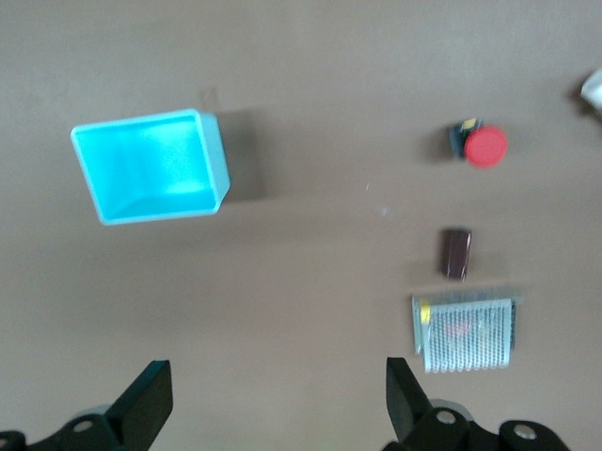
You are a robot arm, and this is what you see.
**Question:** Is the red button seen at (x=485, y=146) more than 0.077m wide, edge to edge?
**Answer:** no

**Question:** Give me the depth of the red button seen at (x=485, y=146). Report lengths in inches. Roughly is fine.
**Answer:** Roughly 14in.

